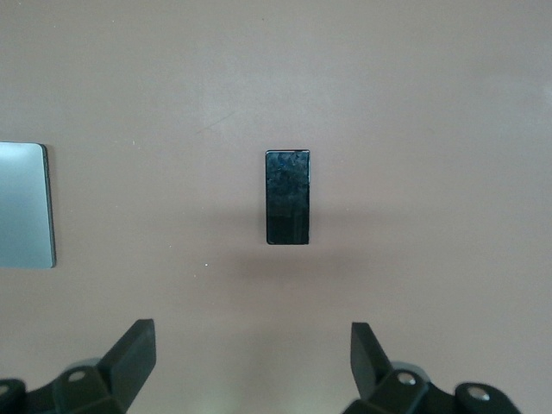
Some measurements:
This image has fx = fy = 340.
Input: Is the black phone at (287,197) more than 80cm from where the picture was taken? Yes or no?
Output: no
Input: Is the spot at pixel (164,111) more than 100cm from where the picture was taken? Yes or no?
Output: no
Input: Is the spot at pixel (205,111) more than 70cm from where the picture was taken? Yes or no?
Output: no
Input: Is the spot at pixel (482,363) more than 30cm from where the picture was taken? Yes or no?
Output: yes
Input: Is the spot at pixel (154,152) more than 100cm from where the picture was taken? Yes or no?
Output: no
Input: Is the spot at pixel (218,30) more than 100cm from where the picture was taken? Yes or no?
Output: no
